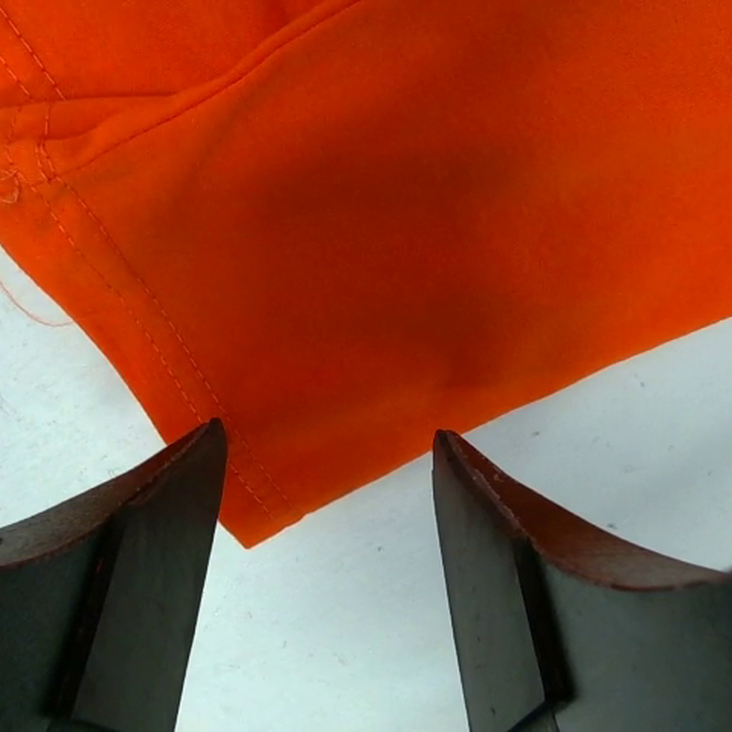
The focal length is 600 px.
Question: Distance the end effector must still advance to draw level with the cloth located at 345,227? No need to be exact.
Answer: Roughly 0.04 meters.

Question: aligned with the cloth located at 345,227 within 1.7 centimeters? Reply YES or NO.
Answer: NO

